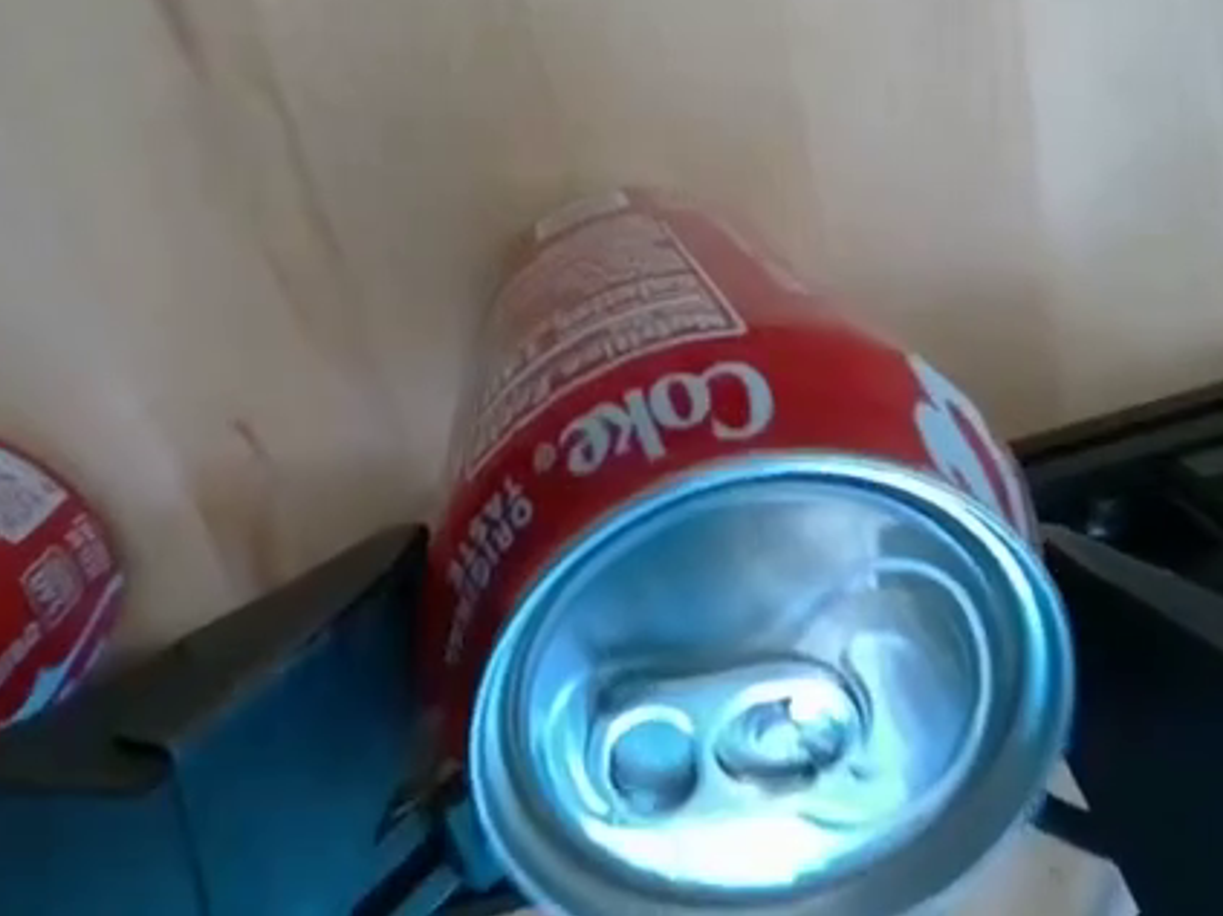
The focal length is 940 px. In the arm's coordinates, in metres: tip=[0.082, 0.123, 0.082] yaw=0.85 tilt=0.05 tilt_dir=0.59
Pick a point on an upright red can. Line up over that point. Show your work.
Upright red can: pixel (747, 645)
Going straight down, the gripper lands at: (744, 569)
Offset right in the image ≈ -0.004 m
Offset up in the image ≈ 0.009 m (measured in the arm's xy plane; from this camera angle, the point appears below the landing spot)
Image right, in the arm's axes = (cos(yaw), sin(yaw)) = (cos(0.85), sin(0.85)) = (0.660, 0.751)
Image up, in the arm's axes = (-sin(yaw), cos(yaw)) = (-0.751, 0.660)
Move = offset right × image right + offset up × image up = -0.004 × (0.660, 0.751) + 0.009 × (-0.751, 0.660) = (-0.009, 0.003) m
Target = tip + move = (0.082, 0.123) + (-0.009, 0.003) = (0.073, 0.126) m
Length of the move = √((-0.009)² + 0.003²) = 0.009 m
Lined up before the move (within 0.02 m)? 0.009 < 0.02, so yes
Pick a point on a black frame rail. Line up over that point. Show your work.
Black frame rail: pixel (1204, 417)
Going straight down, the gripper lands at: (744, 569)
Offset right in the image ≈ 0.111 m
Offset up in the image ≈ -0.016 m (measured in the arm's xy plane; from this camera angle, the point appears above the landing spot)
Image right, in the arm's axes = (cos(yaw), sin(yaw)) = (cos(0.85), sin(0.85)) = (0.660, 0.751)
Image up, in the arm's axes = (-sin(yaw), cos(yaw)) = (-0.751, 0.660)
Move = offset right × image right + offset up × image up = 0.111 × (0.660, 0.751) + (-0.016) × (-0.751, 0.660) = (0.085, 0.073) m
Target = tip + move = (0.082, 0.123) + (0.085, 0.073) = (0.167, 0.196) m
Length of the move = √(0.085² + 0.073²) = 0.112 m
Lined up before the move (within 0.02 m)? 0.112 ≥ 0.02, so no
